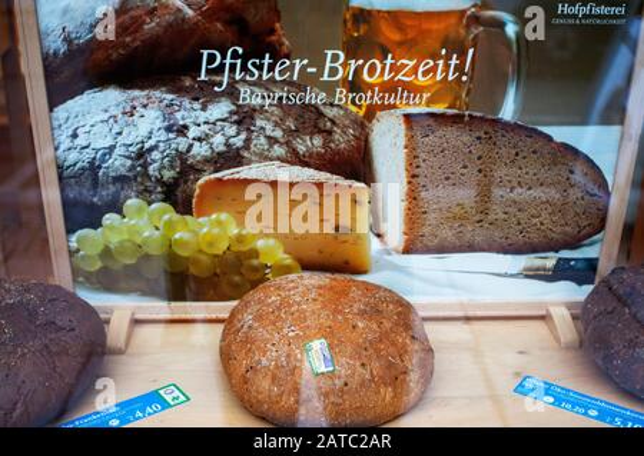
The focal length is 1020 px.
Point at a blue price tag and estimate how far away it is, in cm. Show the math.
Pixel: (133, 409)
Edge pixels: (60, 426), (185, 393)
Apparent size = √((185 - 60)² + (426 - 393)²) = 129 px
True size ≈ 14.0 cm
Depth = focal length · true size / apparent size = 1020 · 14.0 / 129 = 110.7 cm
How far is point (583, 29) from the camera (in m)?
1.125
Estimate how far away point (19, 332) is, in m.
1.077
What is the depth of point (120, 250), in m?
1.191
